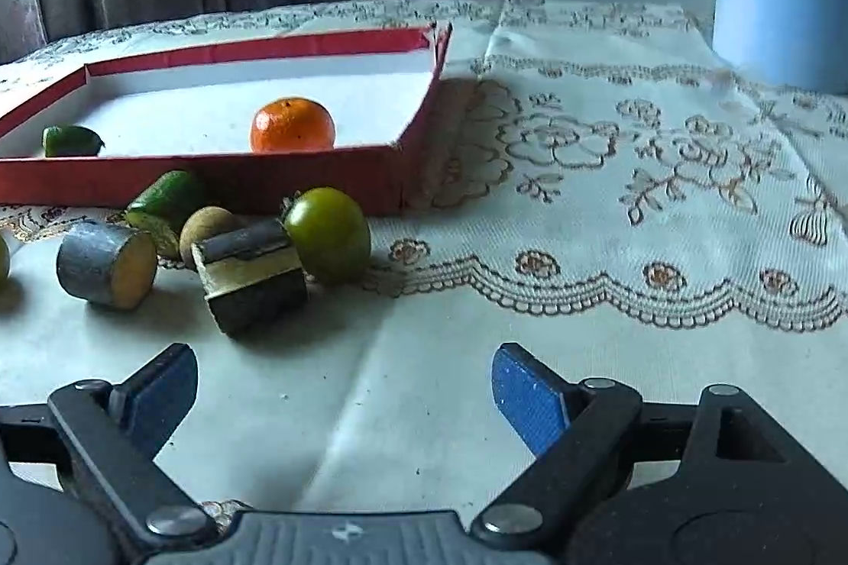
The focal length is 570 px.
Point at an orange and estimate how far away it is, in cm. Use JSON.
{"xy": [289, 122], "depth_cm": 28.0}
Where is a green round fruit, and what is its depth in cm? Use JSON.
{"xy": [327, 226], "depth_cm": 20.7}
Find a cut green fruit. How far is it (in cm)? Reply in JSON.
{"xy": [64, 140], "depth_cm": 32.8}
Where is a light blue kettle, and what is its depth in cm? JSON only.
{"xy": [798, 15], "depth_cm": 31.4}
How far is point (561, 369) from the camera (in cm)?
16.9
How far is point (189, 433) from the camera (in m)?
0.16
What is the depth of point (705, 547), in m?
0.04
